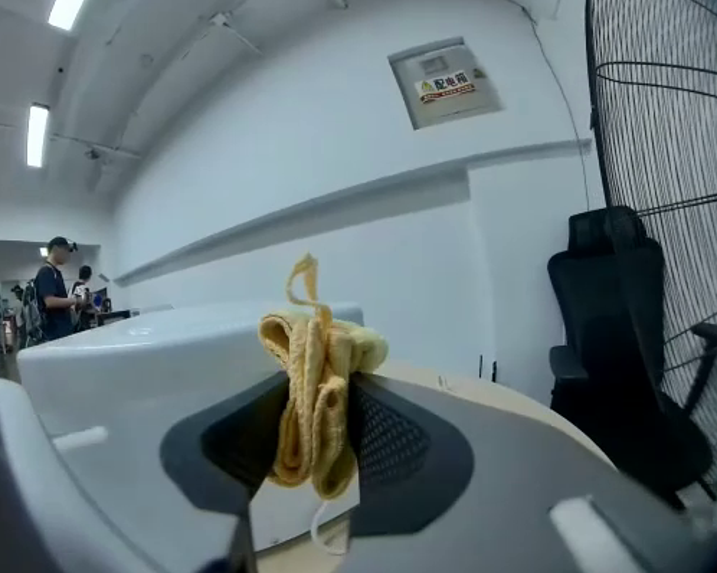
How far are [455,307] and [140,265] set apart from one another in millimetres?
3240

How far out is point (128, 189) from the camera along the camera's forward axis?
2.04m

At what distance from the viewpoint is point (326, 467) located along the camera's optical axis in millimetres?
85

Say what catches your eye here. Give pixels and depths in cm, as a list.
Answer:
- microwave (150, 354): 10.2 cm
- yellow cloth (313, 396): 8.6 cm

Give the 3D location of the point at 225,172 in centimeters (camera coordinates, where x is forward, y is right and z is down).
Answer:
(128.4, -96.0, -84.4)

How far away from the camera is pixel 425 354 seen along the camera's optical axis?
1.10 meters

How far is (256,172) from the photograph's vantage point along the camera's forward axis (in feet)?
3.89

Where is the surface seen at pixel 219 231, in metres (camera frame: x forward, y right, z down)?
(1.321, -0.982, -0.391)

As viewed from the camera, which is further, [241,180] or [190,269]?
[190,269]

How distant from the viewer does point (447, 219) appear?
3.308 feet

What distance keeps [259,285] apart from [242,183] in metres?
0.72

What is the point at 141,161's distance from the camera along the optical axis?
1.86m

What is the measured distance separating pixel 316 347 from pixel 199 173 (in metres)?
2.08

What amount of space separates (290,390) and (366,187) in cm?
110.1

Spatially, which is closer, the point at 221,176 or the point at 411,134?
the point at 411,134

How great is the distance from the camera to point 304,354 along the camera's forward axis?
86 millimetres

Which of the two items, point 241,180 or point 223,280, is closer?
point 241,180

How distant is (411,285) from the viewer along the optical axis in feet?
3.58
